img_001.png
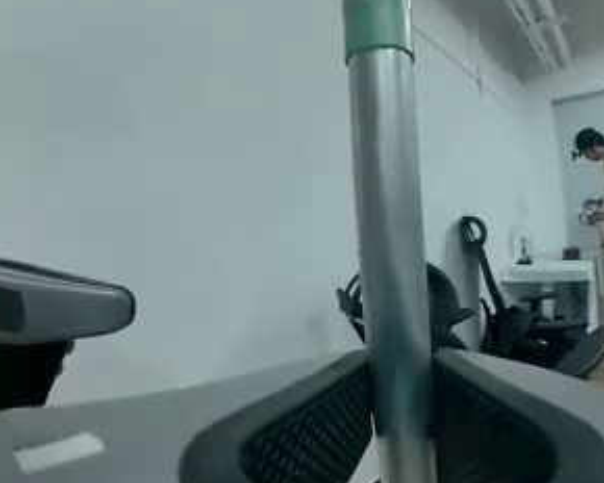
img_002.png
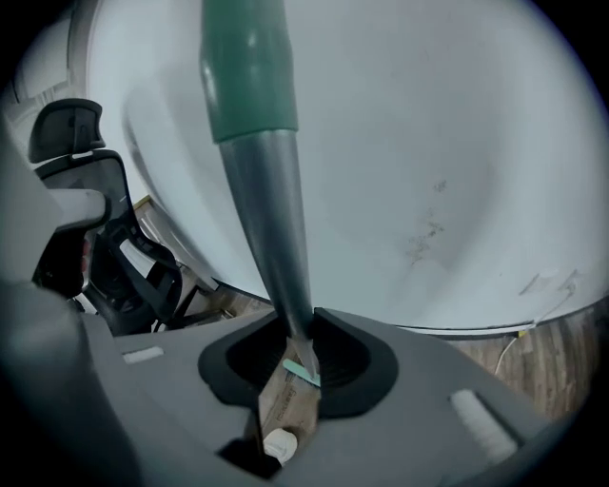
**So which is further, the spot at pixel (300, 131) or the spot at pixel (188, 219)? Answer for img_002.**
the spot at pixel (188, 219)

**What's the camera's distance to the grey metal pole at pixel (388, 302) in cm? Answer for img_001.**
around 8.6 centimetres

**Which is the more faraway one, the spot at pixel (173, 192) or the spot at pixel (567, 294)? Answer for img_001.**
the spot at pixel (567, 294)

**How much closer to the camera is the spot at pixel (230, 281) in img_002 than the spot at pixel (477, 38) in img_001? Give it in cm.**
113.7 centimetres

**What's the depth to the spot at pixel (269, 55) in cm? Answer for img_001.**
around 89.8 centimetres

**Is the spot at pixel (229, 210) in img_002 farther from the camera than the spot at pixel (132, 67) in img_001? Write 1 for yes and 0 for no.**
0

